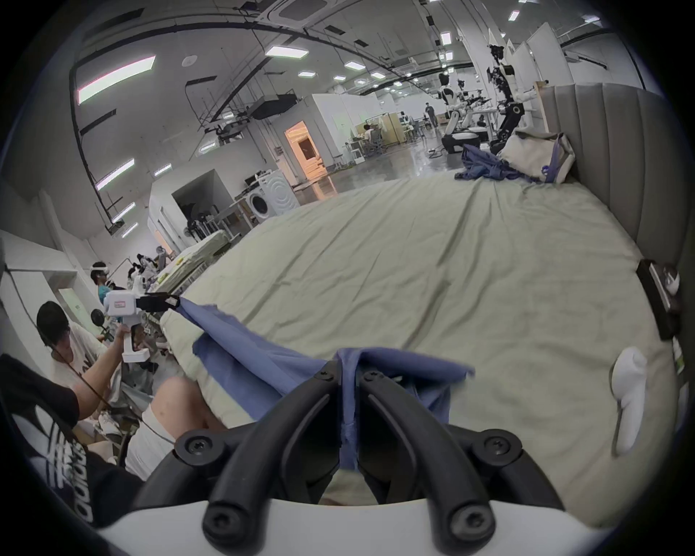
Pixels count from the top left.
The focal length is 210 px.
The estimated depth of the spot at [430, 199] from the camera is 0.62 metres.
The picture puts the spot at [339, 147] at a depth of 6.06 metres.
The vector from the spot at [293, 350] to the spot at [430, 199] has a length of 0.61 metres.
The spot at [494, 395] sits 0.17 metres from the camera.
